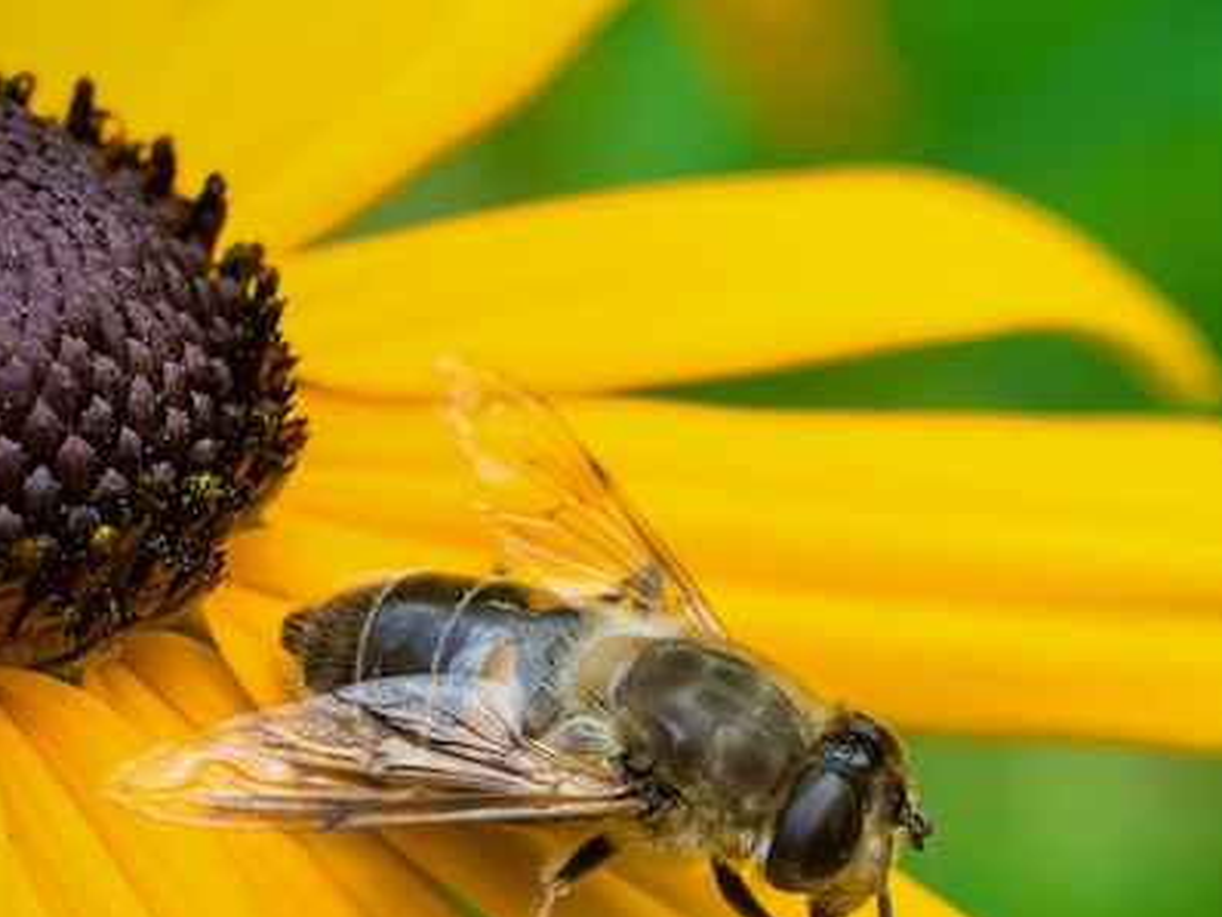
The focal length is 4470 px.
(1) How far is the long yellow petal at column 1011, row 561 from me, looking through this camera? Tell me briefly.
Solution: 0.098 m.
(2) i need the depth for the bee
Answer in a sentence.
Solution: It's 0.094 m away.
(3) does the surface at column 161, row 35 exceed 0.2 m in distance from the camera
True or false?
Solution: false
